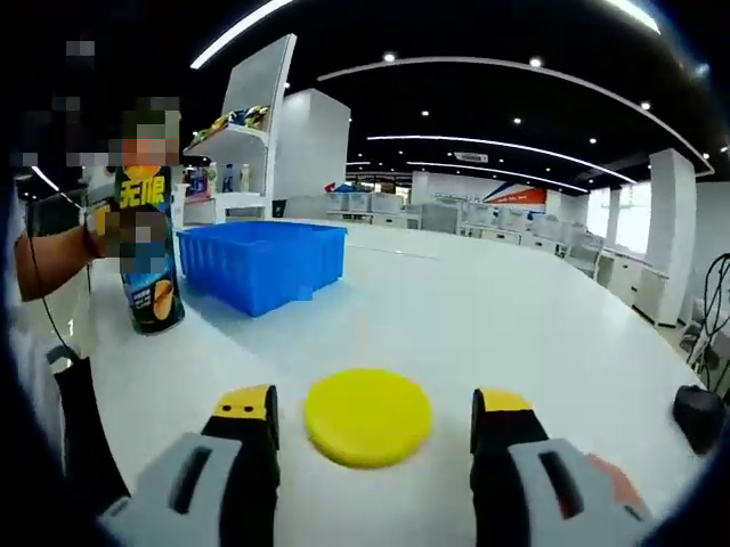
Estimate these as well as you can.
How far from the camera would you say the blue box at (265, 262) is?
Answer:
About 20.6 centimetres.
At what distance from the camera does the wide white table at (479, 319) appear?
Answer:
About 24.5 centimetres.
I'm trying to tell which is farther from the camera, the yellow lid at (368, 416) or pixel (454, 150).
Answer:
Pixel (454, 150).
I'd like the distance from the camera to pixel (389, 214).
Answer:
About 262.8 centimetres.
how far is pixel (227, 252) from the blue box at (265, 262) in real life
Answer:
About 4.2 centimetres.
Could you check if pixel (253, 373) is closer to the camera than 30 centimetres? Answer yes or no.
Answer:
Yes.
